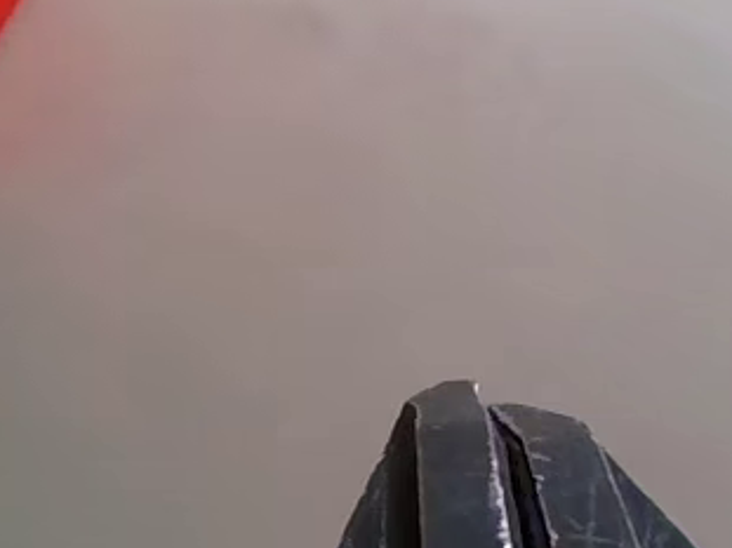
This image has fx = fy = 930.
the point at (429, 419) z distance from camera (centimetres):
8.2
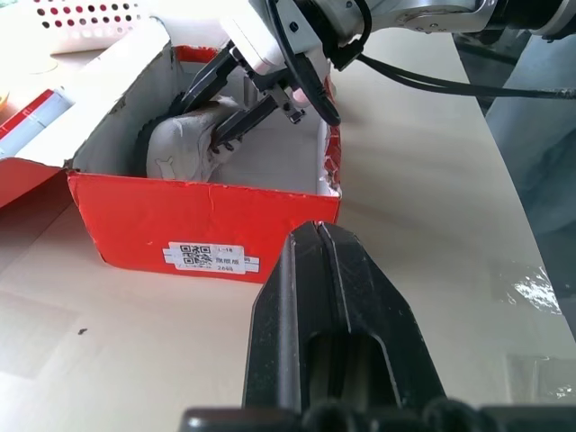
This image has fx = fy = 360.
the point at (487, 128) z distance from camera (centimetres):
39.1
